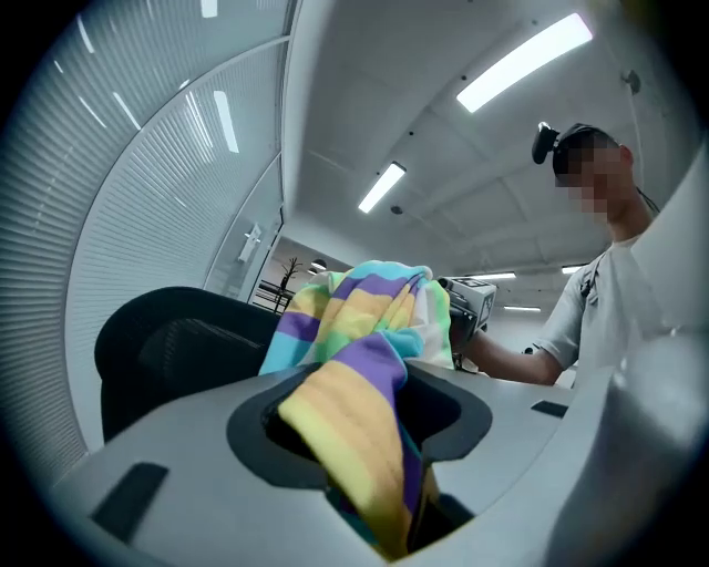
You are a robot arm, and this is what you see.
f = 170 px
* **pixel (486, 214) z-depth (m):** 2.62
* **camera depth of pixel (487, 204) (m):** 2.41
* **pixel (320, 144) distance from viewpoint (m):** 2.35
